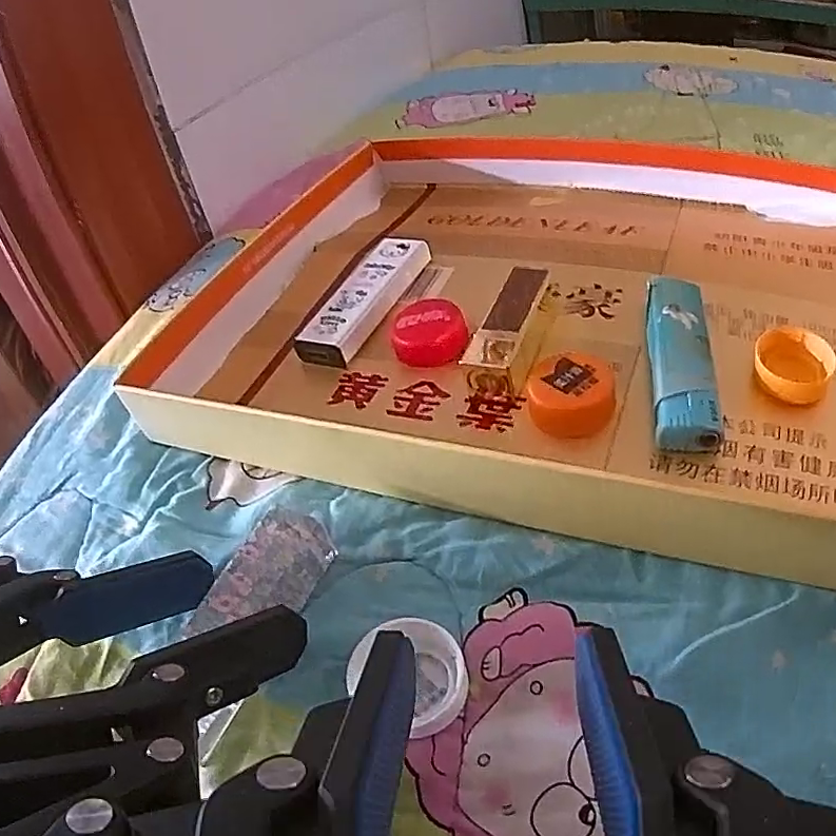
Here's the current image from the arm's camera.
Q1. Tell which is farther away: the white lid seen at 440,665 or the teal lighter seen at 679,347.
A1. The teal lighter.

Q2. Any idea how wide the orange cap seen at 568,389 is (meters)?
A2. Around 0.030 meters.

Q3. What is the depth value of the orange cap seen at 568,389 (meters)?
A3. Around 0.210 meters.

